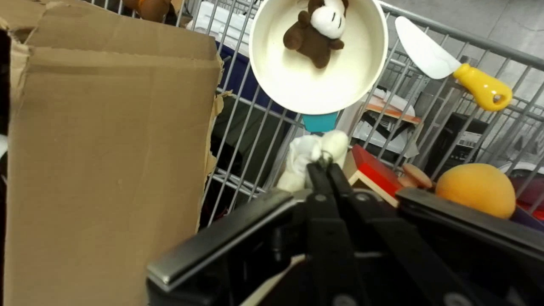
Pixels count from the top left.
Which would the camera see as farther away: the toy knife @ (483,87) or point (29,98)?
toy knife @ (483,87)
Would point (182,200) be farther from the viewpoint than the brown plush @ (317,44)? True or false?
true
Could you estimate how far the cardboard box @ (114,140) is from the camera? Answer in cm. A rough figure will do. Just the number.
27
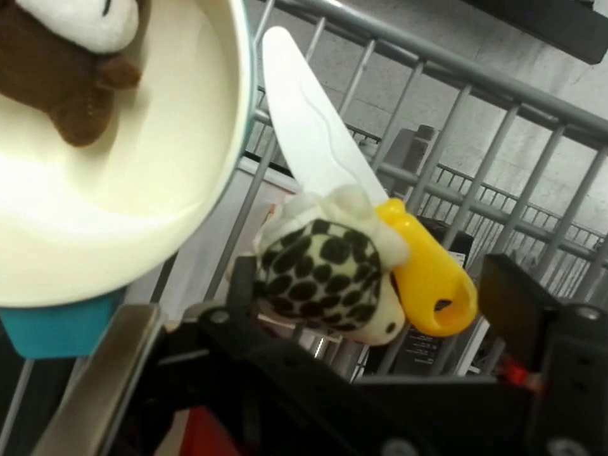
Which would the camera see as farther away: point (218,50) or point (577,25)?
point (577,25)
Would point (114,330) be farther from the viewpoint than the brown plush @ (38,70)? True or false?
false
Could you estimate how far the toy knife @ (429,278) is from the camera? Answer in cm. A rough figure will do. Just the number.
16
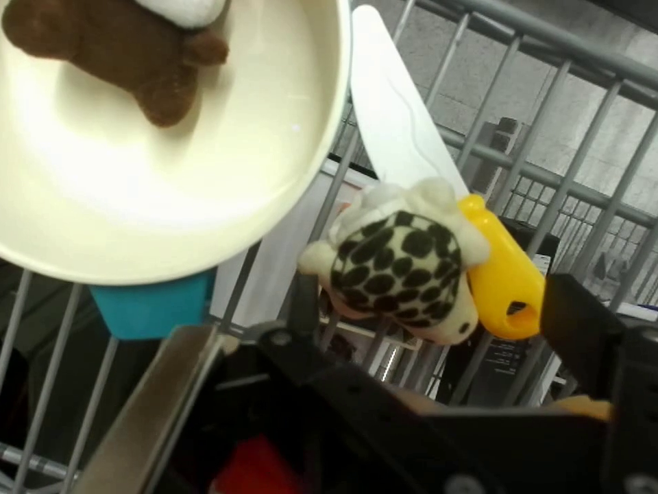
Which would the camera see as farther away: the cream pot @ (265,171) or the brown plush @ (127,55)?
cream pot
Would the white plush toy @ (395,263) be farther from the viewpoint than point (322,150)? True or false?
true
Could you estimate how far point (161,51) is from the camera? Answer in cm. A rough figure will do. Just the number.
16
